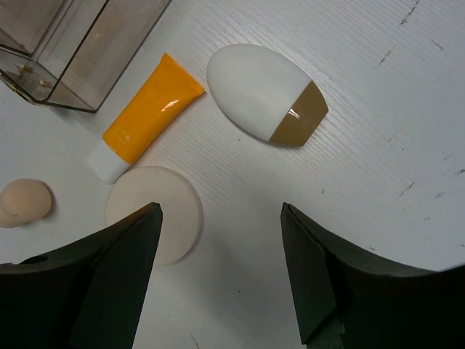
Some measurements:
Prompt: Relative to the point where the closed fingertips meet, find the position of the beige egg-shaped sponge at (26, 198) along the camera axes x right, y up, z backward. Give the answer in inches.
Response: [-6.8, 0.0, -3.8]

Prompt: where is the orange white-capped tube relative to the camera? answer as x, y, z in inches, using x right, y up, z backward.
Response: [-2.0, 2.9, -9.1]

